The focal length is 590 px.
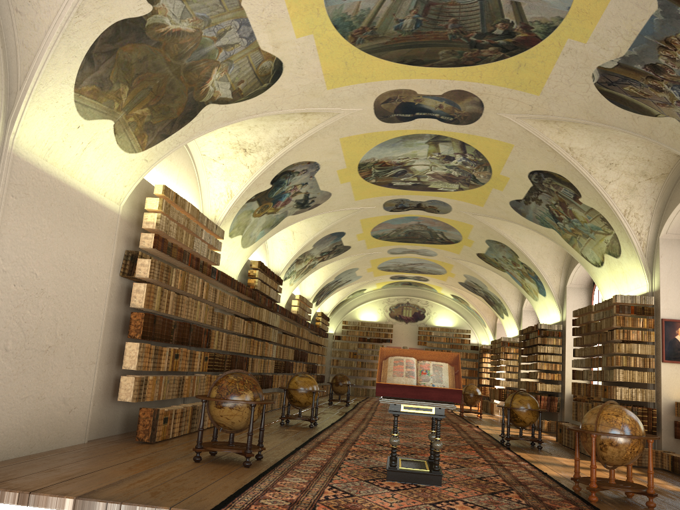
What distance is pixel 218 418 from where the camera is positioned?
30.1 ft

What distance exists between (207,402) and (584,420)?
19.0ft

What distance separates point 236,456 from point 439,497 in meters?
3.74

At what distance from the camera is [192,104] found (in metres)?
10.6

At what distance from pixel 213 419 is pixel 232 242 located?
8.14 m

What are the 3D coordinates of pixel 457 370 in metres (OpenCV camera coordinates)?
(1.77, 1.55, 8.82)

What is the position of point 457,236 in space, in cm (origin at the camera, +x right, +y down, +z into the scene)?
(479, -125, 2392)

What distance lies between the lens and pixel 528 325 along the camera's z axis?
1149 inches

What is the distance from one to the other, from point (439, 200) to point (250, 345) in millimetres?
7894

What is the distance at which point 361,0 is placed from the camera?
942cm

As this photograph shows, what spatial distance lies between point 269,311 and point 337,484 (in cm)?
1434

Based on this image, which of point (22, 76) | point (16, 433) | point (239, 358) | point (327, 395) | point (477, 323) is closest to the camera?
point (22, 76)

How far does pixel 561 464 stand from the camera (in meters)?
12.3

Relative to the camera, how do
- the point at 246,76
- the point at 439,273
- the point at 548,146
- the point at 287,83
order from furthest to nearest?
the point at 439,273 > the point at 548,146 > the point at 287,83 > the point at 246,76

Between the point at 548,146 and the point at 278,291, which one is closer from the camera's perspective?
the point at 548,146

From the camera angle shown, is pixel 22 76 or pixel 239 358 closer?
pixel 22 76

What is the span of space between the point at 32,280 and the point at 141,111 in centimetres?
331

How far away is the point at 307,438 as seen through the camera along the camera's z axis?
43.2ft

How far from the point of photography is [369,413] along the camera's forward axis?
74.0 ft

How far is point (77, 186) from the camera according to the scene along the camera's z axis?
30.5ft

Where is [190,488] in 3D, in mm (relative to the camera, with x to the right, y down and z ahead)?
(-1826, 2703, 7181)

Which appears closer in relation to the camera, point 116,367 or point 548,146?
point 116,367

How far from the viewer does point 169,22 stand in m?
8.54
